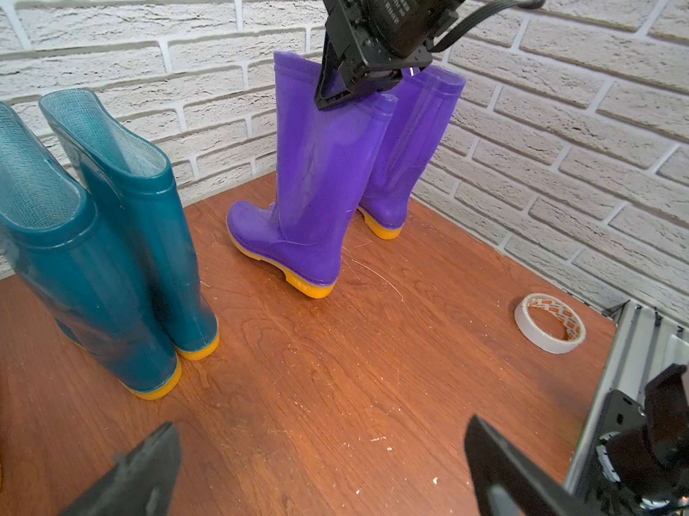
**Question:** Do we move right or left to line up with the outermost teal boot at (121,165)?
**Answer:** left

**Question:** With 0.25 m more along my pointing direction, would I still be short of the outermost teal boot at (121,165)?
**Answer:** No.

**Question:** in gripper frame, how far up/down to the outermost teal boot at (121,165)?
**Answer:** Up: 0.052 m.

